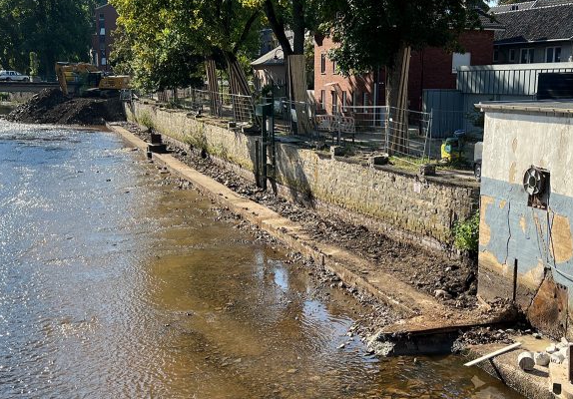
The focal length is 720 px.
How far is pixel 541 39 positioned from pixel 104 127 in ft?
122

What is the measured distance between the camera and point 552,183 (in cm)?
1131

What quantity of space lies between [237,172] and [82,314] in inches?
632

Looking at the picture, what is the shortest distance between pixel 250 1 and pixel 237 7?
33.2 ft

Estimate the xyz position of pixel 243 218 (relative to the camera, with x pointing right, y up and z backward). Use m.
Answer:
(-1.34, -0.62, -22.58)

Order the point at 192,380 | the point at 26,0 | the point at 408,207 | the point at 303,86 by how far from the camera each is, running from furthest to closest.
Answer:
the point at 26,0 → the point at 303,86 → the point at 408,207 → the point at 192,380

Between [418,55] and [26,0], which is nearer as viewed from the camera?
[418,55]

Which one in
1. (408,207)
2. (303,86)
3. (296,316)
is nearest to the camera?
(296,316)

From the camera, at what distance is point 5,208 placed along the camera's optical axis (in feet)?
81.9

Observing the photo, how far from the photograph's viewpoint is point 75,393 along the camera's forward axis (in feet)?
35.7

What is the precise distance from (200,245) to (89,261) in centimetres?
296

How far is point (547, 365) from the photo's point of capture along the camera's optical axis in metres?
10.4

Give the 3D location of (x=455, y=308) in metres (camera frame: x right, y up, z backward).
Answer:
(3.15, -2.03, -13.13)

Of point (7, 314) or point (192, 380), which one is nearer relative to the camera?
point (192, 380)

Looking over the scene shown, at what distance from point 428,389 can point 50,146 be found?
37.8m

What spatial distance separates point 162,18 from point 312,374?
28869 millimetres

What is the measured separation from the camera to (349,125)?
26411 mm

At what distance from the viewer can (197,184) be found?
92.7 ft

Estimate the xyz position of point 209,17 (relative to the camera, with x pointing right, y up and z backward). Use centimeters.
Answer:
(-330, 784, -3212)

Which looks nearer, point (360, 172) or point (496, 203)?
point (496, 203)

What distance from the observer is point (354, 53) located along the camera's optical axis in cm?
2108

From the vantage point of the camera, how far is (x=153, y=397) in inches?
422

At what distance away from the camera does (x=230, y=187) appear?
27499mm
